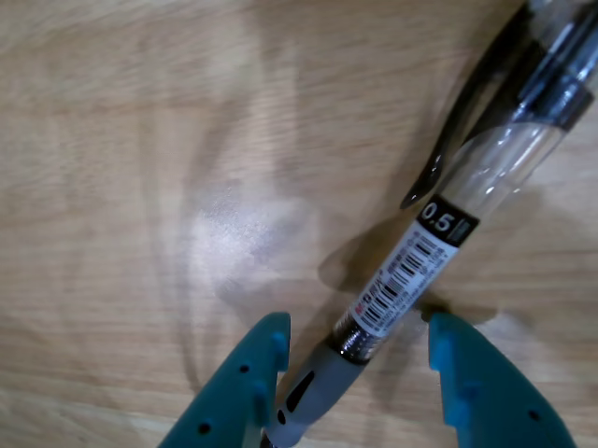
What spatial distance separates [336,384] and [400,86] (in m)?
0.11

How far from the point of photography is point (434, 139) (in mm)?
109

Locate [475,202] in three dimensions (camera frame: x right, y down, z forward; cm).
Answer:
(6.0, -1.3, 9.6)

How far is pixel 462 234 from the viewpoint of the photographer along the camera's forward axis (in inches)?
3.90

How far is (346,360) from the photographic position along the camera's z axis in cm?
12.6

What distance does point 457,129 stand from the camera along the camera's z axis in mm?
103

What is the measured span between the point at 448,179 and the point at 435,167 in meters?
0.01

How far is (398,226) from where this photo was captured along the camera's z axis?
12.2 cm

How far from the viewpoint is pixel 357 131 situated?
116mm

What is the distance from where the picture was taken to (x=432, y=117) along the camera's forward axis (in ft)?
0.35

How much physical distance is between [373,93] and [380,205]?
0.128 ft

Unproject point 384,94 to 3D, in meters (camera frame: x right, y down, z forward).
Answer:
(0.038, -0.051, 0.110)

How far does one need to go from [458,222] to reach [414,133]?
3.5 centimetres

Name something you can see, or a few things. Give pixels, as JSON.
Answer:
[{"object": "clear-and-black pen", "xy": [439, 230]}, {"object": "wooden table", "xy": [140, 187]}]

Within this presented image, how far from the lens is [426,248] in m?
0.10
